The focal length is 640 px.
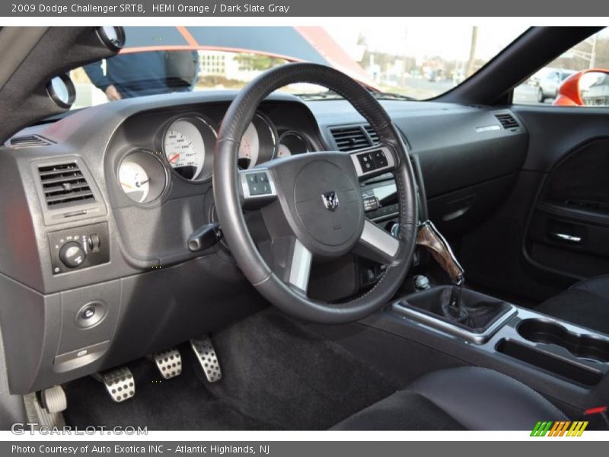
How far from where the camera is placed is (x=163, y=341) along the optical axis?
6.42 ft

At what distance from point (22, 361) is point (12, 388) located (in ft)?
0.41

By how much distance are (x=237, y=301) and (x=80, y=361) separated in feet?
1.73

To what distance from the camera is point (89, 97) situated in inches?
73.0

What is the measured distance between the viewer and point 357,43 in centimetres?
259

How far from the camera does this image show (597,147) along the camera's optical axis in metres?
2.97

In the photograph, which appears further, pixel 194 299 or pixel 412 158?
pixel 412 158

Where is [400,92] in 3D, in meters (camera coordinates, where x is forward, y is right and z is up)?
(3.19, 0.48, 0.68)

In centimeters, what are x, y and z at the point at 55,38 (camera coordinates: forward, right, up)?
(117, -46, 35)

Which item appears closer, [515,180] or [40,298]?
[40,298]

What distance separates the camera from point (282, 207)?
1.54 metres

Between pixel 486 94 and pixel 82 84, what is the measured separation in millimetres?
2255

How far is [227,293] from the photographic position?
201cm

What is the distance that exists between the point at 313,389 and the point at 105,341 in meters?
0.77

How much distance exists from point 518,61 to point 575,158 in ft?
1.78

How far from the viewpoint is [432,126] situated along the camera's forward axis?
2.82m

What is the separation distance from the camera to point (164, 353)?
2256mm

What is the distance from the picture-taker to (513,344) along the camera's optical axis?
1.81 metres

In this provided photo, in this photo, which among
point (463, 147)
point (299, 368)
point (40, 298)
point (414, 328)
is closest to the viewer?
point (40, 298)

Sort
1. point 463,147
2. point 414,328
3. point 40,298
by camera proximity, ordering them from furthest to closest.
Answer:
point 463,147
point 414,328
point 40,298

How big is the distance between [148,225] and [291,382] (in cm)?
86

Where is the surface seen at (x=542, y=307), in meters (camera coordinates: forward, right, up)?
(2.30, 0.86, -0.29)

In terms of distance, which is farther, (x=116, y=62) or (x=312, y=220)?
(x=116, y=62)
